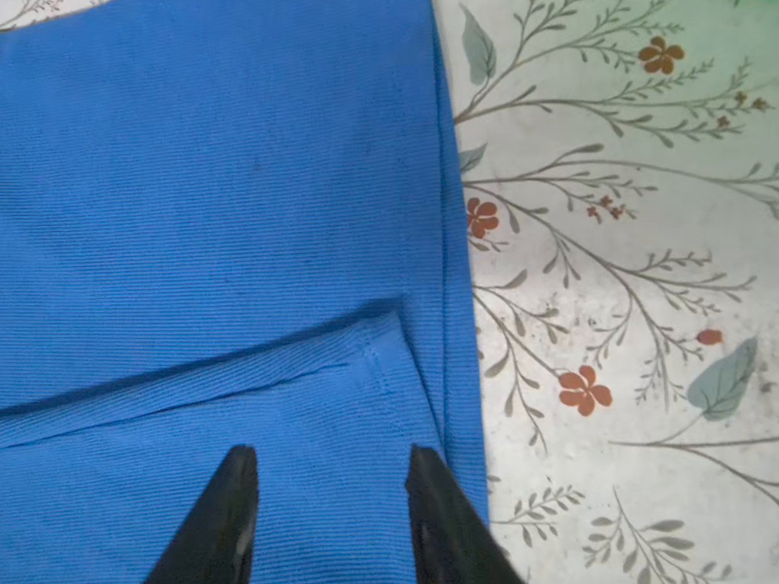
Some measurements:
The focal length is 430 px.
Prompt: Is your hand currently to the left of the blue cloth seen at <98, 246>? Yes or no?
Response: no

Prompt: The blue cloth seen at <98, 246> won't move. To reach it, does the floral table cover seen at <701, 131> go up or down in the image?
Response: down

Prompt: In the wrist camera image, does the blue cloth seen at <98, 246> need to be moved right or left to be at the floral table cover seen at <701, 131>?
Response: right

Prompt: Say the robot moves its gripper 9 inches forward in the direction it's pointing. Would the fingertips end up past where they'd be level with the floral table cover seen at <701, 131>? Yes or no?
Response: yes

